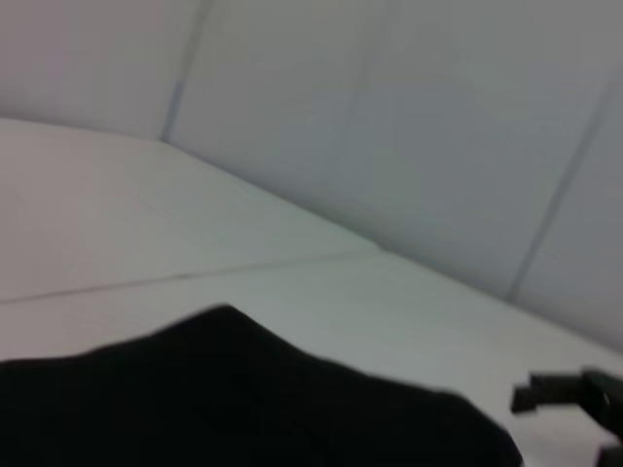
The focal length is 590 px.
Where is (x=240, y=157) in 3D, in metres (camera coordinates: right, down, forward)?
(-0.118, -0.149, 1.099)

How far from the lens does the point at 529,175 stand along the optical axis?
847 mm

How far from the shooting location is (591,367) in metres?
0.713

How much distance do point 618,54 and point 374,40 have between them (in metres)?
0.354

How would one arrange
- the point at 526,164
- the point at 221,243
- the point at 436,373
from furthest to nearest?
1. the point at 526,164
2. the point at 221,243
3. the point at 436,373

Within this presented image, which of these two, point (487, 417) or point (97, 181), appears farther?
point (97, 181)

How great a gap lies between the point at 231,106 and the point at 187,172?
173mm

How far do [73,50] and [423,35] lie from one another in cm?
57.5

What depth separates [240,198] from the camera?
96.5cm

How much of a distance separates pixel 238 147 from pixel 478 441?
2.532 ft

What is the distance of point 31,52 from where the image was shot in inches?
37.76

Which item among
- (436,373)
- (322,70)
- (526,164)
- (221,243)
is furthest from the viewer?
(322,70)

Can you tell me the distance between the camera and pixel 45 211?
0.628 metres

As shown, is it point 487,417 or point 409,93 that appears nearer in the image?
point 487,417

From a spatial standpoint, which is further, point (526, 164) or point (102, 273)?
point (526, 164)

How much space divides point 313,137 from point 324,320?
1.642 feet

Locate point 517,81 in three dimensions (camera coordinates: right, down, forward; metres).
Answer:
(0.302, -0.222, 0.850)

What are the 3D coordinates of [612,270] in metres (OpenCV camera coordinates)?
(0.411, 0.045, 0.800)

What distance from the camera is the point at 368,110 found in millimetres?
966

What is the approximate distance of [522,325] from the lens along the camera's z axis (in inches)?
31.21

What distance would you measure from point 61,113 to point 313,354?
29.40 inches

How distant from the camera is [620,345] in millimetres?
804

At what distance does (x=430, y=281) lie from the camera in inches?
33.94
